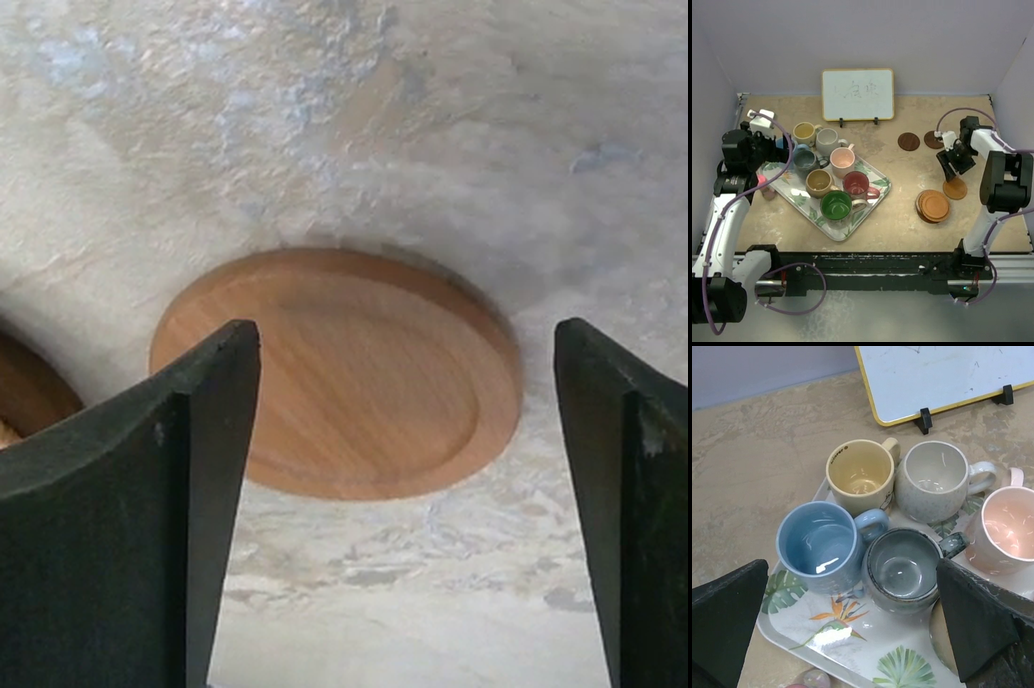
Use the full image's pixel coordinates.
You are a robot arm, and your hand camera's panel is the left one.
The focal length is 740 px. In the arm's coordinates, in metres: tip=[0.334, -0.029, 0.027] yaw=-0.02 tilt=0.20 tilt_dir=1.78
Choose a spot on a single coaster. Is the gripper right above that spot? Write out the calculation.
Single coaster: at (342, 398)
Going straight down, the gripper lands at: (407, 317)
Gap right in the picture ≈ -0.014 m
Gap up in the picture ≈ -0.027 m
Picture right, in the arm's axes = (cos(yaw), sin(yaw)) = (cos(-0.02), sin(-0.02)) = (1.000, -0.020)
Picture up, in the arm's axes = (-sin(yaw), cos(yaw)) = (0.020, 1.000)
Move = gap right × picture right + gap up × picture up = -0.014 × (1.000, -0.020) + (-0.027) × (0.020, 1.000) = (-0.015, -0.027) m
New position = tip + move = (0.334, -0.029) + (-0.015, -0.027) = (0.319, -0.056) m
Distance to move = √((-0.015)² + (-0.027)²) = 0.031 m
Lined up (within 0.02 m)? 0.031 ≥ 0.02, so no
